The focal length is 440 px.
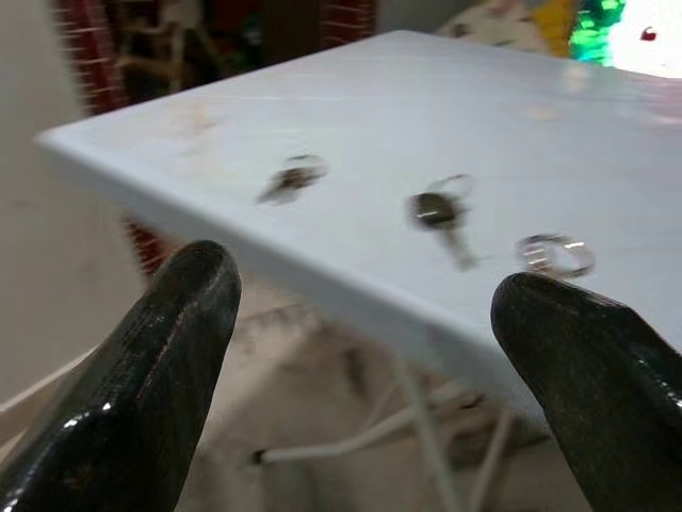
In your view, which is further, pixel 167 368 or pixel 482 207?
pixel 482 207

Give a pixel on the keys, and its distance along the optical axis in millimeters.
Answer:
[439, 213], 327 millimeters

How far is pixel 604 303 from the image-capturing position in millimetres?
77

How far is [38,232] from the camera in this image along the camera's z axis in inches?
33.78

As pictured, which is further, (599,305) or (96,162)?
(96,162)

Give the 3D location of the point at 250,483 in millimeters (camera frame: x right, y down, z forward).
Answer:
(-192, 460, 872)

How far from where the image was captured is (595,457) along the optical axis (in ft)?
0.233

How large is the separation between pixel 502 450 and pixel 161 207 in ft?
2.866

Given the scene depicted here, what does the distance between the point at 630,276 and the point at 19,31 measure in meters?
1.032

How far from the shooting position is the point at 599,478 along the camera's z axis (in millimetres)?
70

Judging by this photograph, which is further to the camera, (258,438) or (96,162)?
(258,438)

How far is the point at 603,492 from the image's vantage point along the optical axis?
0.070 meters

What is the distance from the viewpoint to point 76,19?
82.1 centimetres

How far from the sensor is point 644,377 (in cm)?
6.2

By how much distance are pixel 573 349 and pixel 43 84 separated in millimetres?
1037

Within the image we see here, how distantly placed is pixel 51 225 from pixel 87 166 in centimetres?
58.6

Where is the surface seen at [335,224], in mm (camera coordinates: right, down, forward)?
(-8, -23, 324)

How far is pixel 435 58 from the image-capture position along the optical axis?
0.883m
